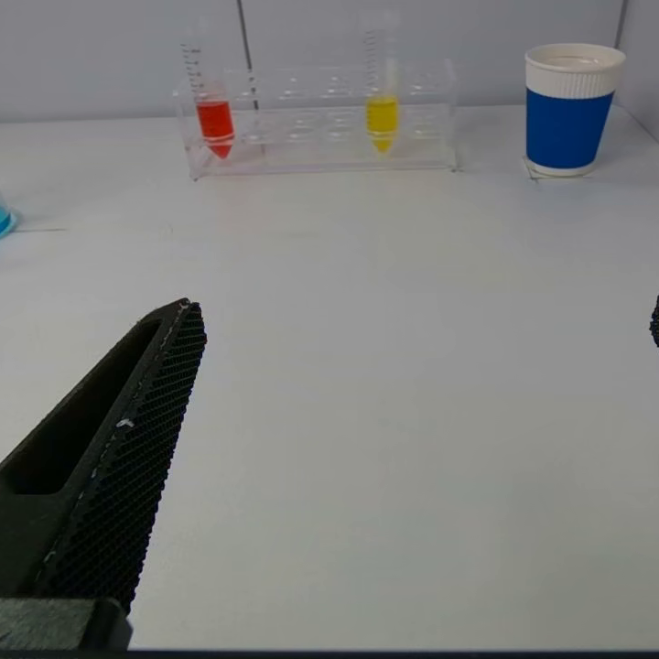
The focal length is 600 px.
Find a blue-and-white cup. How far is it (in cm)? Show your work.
Location: (571, 70)
Edge pixels: (575, 44), (575, 175)
Apparent size = 175 - 44 = 131 px
Actual size ~ 10.7 cm
Depth = focal length * actual size / apparent size = 600 * 10.7 / 131 = 49.0 cm
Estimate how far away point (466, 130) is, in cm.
60.0
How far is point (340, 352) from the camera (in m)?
0.336
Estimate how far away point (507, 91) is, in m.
0.666
